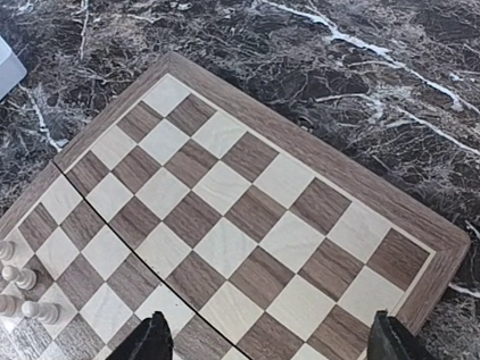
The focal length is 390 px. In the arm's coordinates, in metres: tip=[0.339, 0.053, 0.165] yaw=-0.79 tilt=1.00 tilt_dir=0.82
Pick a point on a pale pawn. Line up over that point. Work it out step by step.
Pale pawn: pixel (24, 278)
Going straight down, the gripper lands at: (287, 347)
Error right in the image ≈ -0.188 m
Error up in the image ≈ 0.032 m
Image right, in the arm's axes = (cos(yaw), sin(yaw)) = (cos(-0.79), sin(-0.79)) = (0.704, -0.710)
Image up, in the arm's axes = (-sin(yaw), cos(yaw)) = (0.710, 0.704)
Move = error right · image right + error up · image up = -0.188 · (0.704, -0.710) + 0.032 · (0.710, 0.704) = (-0.110, 0.156) m
Goal = tip + move = (0.339, 0.053) + (-0.110, 0.156) = (0.229, 0.209) m
Distance to move = √((-0.110)² + 0.156²) = 0.191 m
Lined up before moving (within 0.02 m)? 0.191 ≥ 0.02, so no
